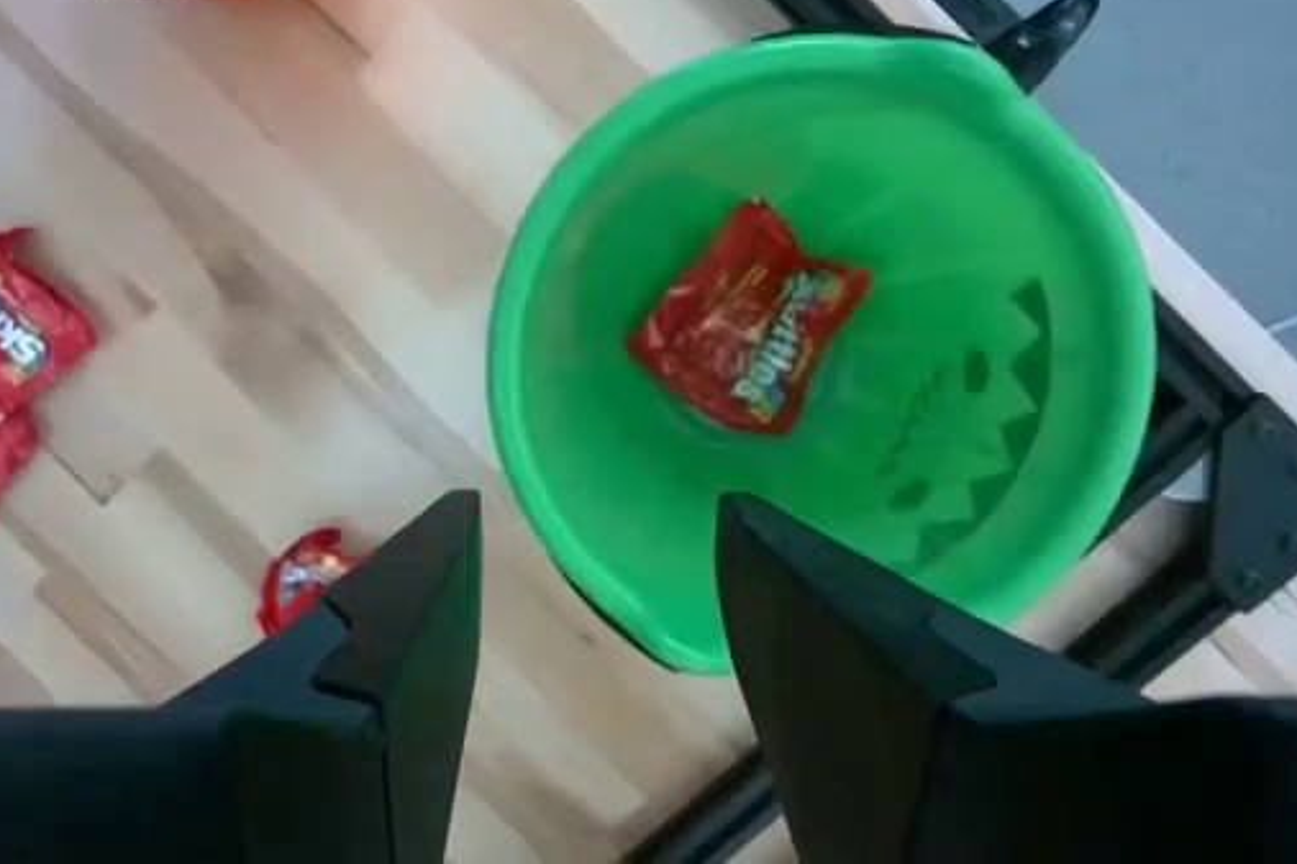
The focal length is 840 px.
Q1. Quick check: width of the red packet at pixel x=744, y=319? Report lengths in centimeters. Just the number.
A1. 6.3

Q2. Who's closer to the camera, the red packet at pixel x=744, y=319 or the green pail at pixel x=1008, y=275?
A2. green pail

